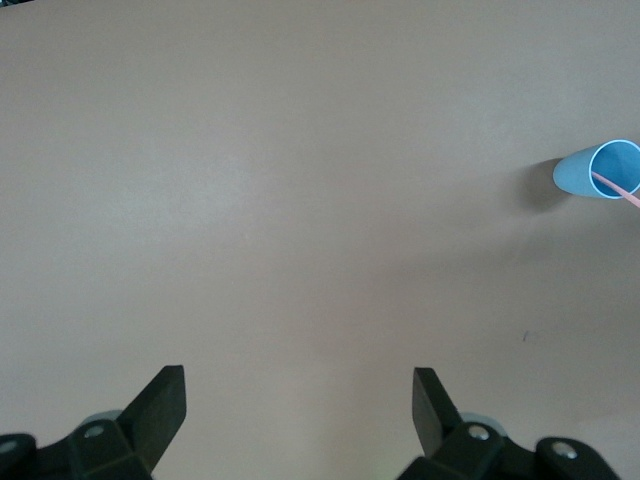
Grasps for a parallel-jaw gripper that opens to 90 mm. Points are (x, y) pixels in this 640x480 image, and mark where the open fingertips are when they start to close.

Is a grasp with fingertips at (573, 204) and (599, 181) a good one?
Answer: Yes

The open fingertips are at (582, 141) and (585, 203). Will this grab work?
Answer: Yes

